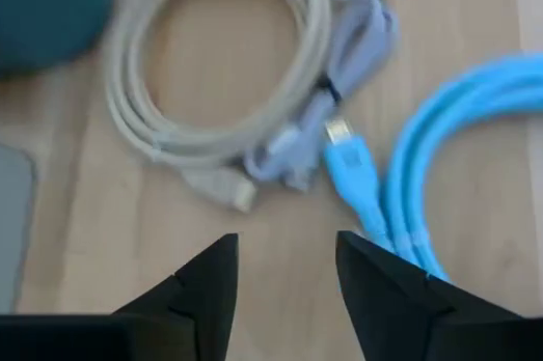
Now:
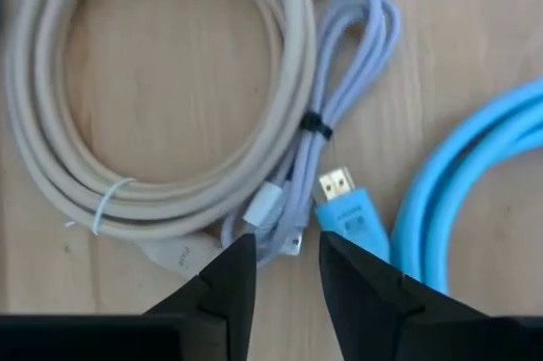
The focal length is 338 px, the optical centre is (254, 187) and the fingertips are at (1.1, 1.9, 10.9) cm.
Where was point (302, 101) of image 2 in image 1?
[318, 67]
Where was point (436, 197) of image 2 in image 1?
[415, 145]
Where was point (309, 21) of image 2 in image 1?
[326, 9]
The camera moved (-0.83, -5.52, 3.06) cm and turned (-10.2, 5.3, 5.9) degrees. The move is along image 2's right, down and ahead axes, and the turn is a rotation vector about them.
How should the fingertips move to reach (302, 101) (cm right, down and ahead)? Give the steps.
Match in image 1: (318, 67)
Lens distortion: small
Corrected for the turn = (318, 67) rotated by (10.2, -5.3, -5.9) degrees = (273, -9)
Parallax in y = -9 − 101 = -110 px
Pixels from centre = -9 − 187 = -196 px
Depth = (focal length × move down − pixels from centre × move ahead) / parallax = (338 × (-5.52) − (-196) × 3.06) / (-110) = (-1865.76 − (-599.76)) / (-110) = -1266 / (-110) = 11.5 cm
Right of the camera = (x − centre x) × depth / focal length = (302 − 254) × 11.5 / 338 = 1.6 cm
Down from the camera = (y − centre y) × depth / focal length = (101 − 187) × 11.5 / 338 = -2.9 cm
Offset = (right, down, depth) − fingertips = (1.6, -2.9, 11.5) − (1.1, 1.9, 10.9) = (0.5, -4.8, 0.6) cm
Is that point where the fingertips would close? no
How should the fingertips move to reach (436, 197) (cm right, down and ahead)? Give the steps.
Match in image 1: (415, 145)
Lens distortion: small
Corrected for the turn = (415, 145) rotated by (10.2, -5.3, -5.9) degrees = (376, 70)
Parallax in y = 70 − 197 = -127 px
Pixels from centre = 70 − 187 = -117 px
Depth = (focal length × move down − pixels from centre × move ahead) / parallax = (338 × (-5.52) − (-117) × 3.06) / (-127) = (-1865.76 − (-358.02)) / (-127) = -1507.74 / (-127) = 11.9 cm
Right of the camera = (x − centre x) × depth / focal length = (436 − 254) × 11.9 / 338 = 6.4 cm
Down from the camera = (y − centre y) × depth / focal length = (197 − 187) × 11.9 / 338 = 0.4 cm
Offset = (right, down, depth) − fingertips = (6.4, 0.4, 11.9) − (1.1, 1.9, 10.9) = (5.3, -1.5, 1.0) cm
Is that point where the fingertips would close? no
